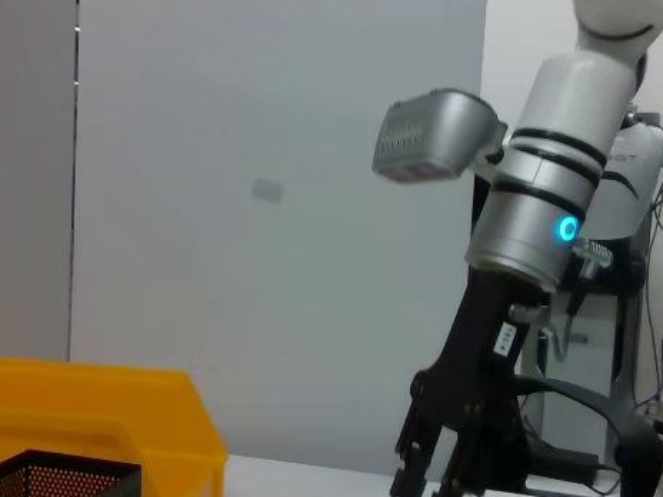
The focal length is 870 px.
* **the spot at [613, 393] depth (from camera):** 244.5 cm
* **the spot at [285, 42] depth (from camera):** 84.6 cm
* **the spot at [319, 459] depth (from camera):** 87.8 cm
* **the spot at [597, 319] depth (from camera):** 243.2 cm
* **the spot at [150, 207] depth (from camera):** 86.7 cm
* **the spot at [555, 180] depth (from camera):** 54.6 cm
